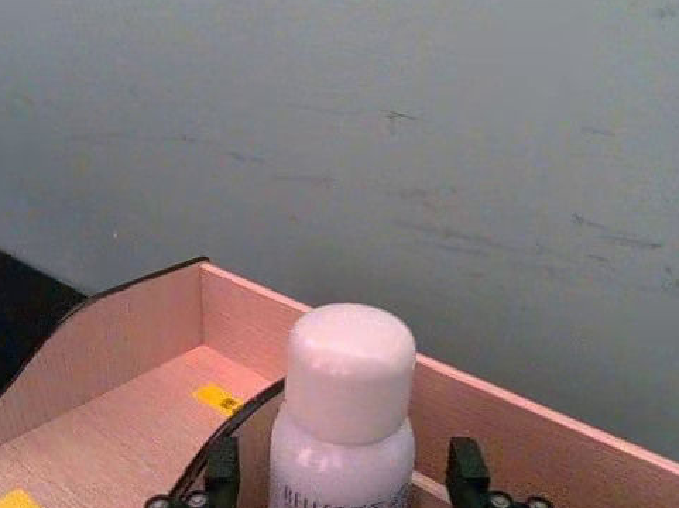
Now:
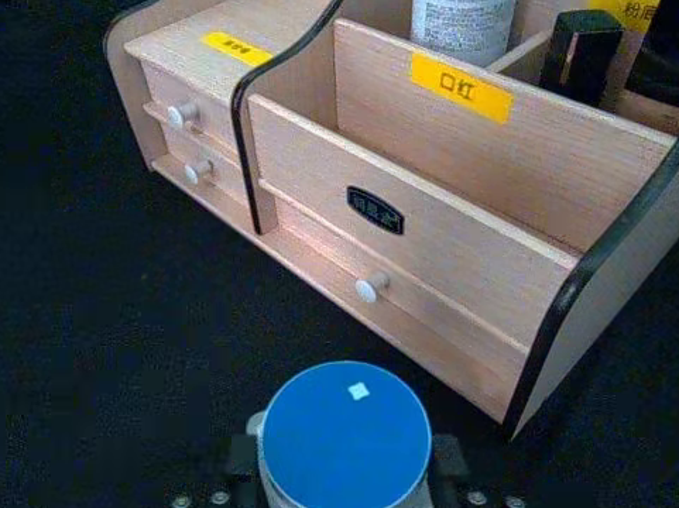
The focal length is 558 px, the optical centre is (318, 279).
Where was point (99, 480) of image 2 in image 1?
out of view
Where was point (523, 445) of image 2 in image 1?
out of view
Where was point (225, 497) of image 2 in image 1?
on the gripper
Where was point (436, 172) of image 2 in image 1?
out of view
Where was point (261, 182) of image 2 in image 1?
out of view
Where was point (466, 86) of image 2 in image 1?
out of view
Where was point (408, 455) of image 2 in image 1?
out of view
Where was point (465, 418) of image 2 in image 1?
out of view
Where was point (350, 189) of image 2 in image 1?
out of view
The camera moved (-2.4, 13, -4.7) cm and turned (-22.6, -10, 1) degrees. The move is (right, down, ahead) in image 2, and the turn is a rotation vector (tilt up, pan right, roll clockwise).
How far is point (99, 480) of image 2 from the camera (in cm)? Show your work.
Same point in image 1: out of view, so can't triangulate
Estimated depth ≈ 22.7 cm
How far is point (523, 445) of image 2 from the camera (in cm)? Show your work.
Same point in image 1: out of view, so can't triangulate
Estimated depth ≈ 22.4 cm
